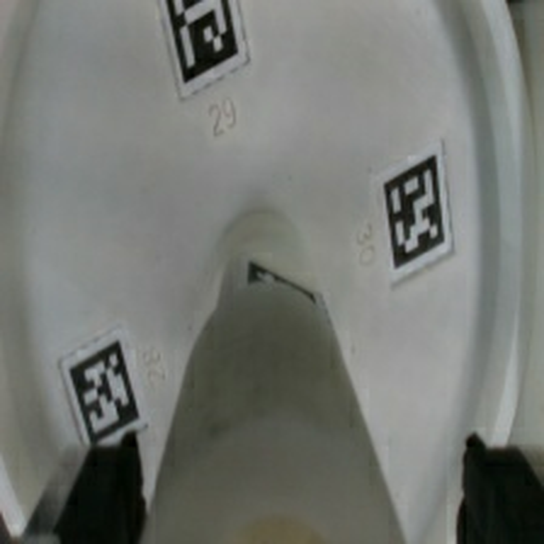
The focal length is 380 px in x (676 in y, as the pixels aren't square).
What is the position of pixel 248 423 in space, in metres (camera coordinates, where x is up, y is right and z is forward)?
(-0.013, -0.004, 0.057)

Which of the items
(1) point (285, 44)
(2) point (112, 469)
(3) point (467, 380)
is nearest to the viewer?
(2) point (112, 469)

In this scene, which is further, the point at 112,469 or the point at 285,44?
the point at 285,44

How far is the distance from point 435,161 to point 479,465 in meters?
0.084

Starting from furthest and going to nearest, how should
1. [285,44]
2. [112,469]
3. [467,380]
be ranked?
[467,380] → [285,44] → [112,469]

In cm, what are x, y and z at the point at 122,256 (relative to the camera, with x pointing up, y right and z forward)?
(0.2, -5.6, 14.0)

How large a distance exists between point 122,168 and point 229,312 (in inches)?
2.76

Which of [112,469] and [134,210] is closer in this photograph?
[112,469]

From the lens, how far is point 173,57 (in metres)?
0.131

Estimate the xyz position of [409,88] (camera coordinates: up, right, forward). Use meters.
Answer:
(0.036, 0.048, 0.139)

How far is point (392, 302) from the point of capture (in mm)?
152

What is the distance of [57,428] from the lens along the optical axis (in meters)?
0.149

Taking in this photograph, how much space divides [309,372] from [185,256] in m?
0.085

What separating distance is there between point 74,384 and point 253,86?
0.093 meters

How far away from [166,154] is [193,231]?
0.018 metres

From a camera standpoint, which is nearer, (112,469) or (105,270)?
(112,469)

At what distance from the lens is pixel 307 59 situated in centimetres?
13.5

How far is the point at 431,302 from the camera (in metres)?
0.153

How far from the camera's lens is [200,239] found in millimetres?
142

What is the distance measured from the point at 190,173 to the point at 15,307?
6.8 centimetres

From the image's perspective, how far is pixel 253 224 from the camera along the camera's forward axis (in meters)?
0.141

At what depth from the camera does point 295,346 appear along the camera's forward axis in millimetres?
74

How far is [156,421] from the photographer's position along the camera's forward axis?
5.97 inches
